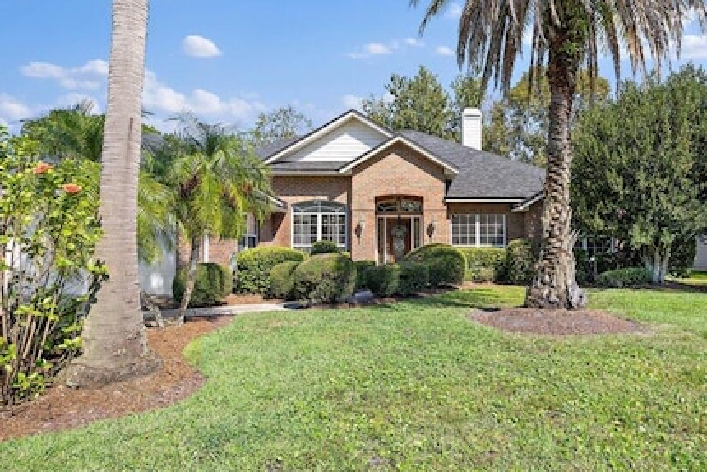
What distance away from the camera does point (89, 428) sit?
207 inches

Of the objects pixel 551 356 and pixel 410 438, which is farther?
pixel 551 356

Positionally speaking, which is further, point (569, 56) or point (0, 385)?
point (569, 56)

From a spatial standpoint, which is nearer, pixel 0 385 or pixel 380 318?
pixel 0 385

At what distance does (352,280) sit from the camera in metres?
14.0

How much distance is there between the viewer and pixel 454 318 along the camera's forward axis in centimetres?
1060

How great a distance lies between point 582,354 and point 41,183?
6780mm

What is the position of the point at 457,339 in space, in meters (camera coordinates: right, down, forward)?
(1.64, 1.61, 8.42)

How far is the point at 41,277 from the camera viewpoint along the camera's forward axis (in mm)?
6200

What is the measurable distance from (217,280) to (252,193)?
322 centimetres

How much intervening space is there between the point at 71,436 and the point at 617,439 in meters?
4.64

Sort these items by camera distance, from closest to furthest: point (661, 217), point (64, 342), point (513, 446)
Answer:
point (513, 446) < point (64, 342) < point (661, 217)

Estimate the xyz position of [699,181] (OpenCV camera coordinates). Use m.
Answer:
(10.66, -1.67, 15.91)

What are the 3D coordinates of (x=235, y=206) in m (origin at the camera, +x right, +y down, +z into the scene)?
(-2.40, -0.62, 11.65)

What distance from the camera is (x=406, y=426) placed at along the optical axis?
4.81 m

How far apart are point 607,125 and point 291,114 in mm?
37862

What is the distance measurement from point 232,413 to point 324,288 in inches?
326

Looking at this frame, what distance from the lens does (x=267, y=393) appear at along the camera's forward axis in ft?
19.6

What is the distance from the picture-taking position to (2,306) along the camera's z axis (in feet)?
19.0

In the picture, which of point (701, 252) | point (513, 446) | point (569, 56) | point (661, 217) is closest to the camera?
point (513, 446)

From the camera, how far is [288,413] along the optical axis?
5299 mm

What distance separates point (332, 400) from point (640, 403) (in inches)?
119

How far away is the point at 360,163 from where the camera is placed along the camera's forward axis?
20.7 m
